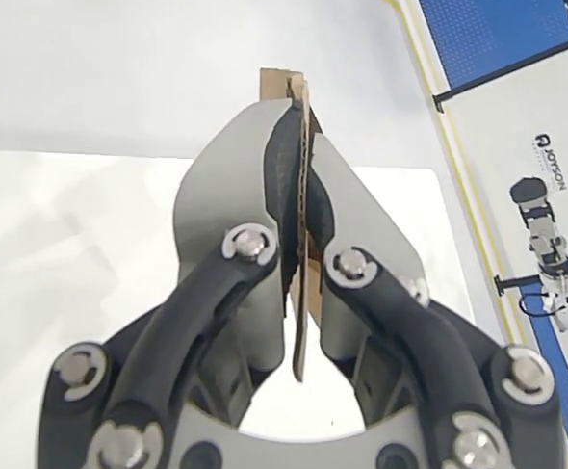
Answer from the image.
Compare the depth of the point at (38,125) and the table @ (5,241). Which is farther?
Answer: The point at (38,125)
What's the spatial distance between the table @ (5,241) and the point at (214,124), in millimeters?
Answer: 1147 millimeters
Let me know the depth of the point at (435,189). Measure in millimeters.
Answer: 1033 millimeters
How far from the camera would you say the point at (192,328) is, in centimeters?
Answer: 7.8 centimeters
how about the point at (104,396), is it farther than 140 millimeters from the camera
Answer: No
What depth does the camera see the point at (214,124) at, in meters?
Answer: 1.404 meters
